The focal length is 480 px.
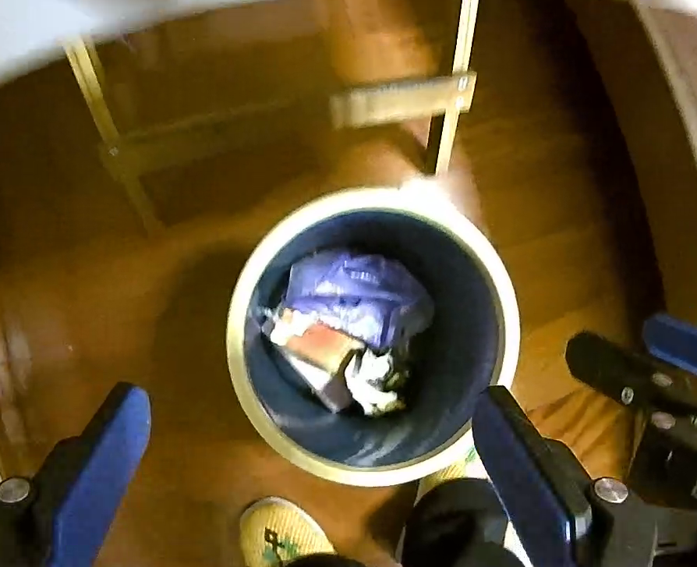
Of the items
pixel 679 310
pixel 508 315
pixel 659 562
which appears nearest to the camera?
pixel 659 562

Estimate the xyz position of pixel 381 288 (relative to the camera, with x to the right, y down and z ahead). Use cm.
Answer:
(3.6, 0.6, 52.7)

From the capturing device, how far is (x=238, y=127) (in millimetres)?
487

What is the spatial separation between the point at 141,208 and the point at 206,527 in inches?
17.42

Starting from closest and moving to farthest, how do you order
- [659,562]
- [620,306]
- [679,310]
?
1. [659,562]
2. [679,310]
3. [620,306]

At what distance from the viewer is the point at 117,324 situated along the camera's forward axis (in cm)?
59.7

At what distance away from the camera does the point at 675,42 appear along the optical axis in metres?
0.440

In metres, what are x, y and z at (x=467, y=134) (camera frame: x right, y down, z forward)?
(0.182, -0.222, 0.690)

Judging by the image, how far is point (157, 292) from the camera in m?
0.609

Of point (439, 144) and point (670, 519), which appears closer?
point (670, 519)

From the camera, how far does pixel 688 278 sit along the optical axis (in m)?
0.556

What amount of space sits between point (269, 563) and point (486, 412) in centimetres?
56.3

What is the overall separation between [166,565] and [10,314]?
432 mm

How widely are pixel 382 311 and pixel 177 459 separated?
0.346 meters

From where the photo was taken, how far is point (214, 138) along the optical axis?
48.9 cm

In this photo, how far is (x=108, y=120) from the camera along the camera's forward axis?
17.19 inches

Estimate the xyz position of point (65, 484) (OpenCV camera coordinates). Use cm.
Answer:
(-4.9, 3.7, 7.0)

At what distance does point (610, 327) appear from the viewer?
0.702 meters

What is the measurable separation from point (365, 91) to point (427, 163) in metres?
0.207

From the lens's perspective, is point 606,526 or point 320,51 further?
point 320,51

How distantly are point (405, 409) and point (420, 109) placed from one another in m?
0.343

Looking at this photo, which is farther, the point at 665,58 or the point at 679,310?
the point at 679,310

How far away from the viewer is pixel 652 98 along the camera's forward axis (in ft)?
1.732
